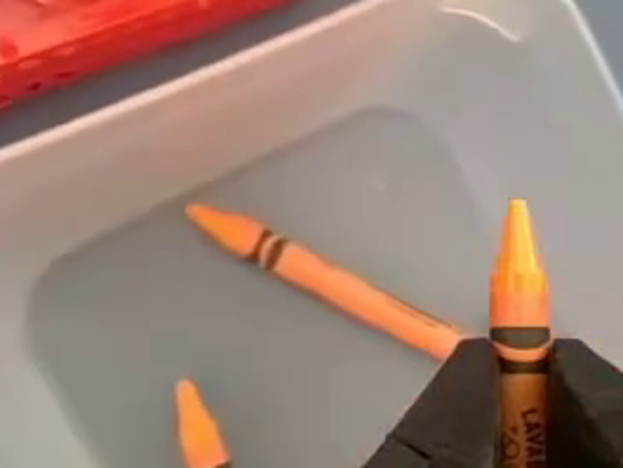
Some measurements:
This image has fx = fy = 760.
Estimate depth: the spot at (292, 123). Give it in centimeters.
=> 18.6 cm.
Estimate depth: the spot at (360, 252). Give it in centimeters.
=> About 19.2 cm.
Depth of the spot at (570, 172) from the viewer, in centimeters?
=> That's 16.8 cm.
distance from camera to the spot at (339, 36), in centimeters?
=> Somewhere near 13.9 cm.
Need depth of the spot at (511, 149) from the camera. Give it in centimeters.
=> 18.7 cm from the camera.
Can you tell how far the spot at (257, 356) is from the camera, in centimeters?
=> Roughly 18.2 cm.
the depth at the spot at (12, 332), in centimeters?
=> It's roughly 17.3 cm from the lens.
